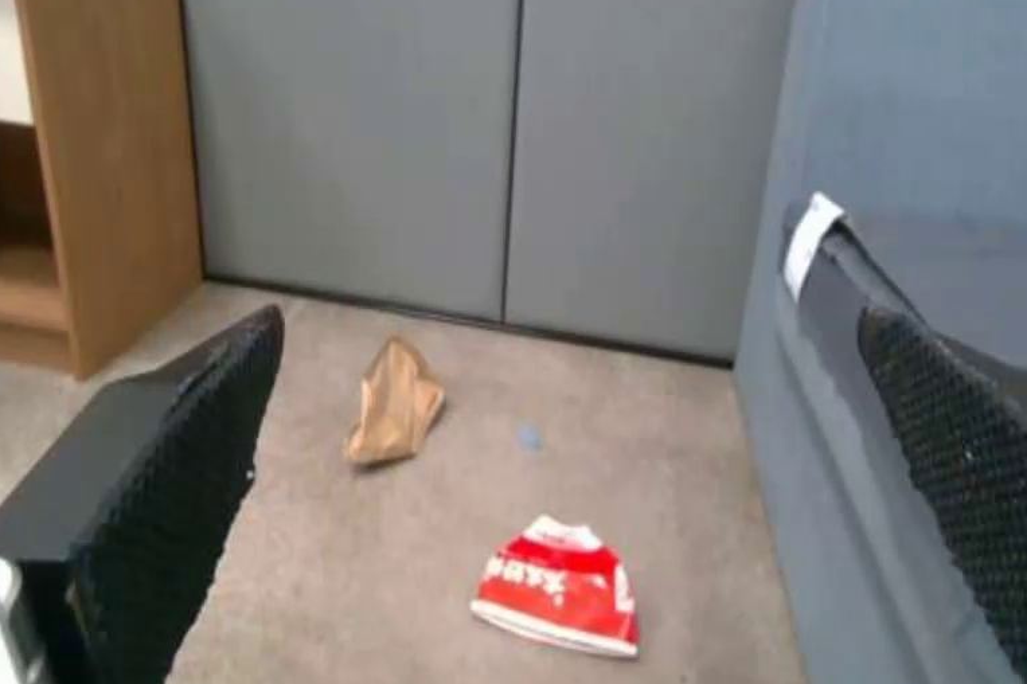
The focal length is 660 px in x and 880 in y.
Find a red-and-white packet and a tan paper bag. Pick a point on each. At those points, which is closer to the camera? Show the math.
Red-and-white packet: at (558, 586), depth ≈ 69.7 cm
Tan paper bag: at (397, 401), depth ≈ 94.8 cm
Depths: 69.7 < 94.8
Closer to the camera: red-and-white packet
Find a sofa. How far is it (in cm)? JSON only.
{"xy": [968, 105], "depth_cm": 82.5}
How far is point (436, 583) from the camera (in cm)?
72.1
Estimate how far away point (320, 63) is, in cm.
112.7
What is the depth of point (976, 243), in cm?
69.4
